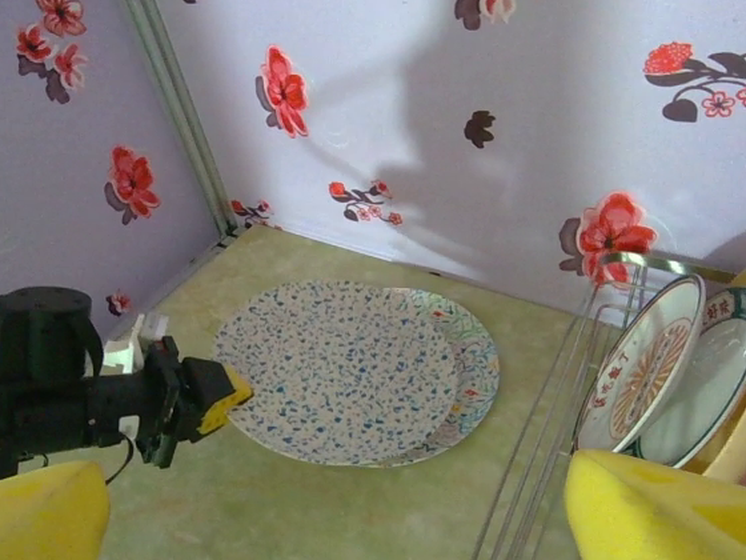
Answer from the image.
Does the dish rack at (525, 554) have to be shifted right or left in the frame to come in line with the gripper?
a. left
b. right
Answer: a. left
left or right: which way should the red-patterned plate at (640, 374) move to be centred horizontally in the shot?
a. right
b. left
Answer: b. left
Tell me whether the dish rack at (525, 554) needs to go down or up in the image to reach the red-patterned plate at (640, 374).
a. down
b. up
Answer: b. up
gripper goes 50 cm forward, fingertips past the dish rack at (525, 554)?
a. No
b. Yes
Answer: b. Yes
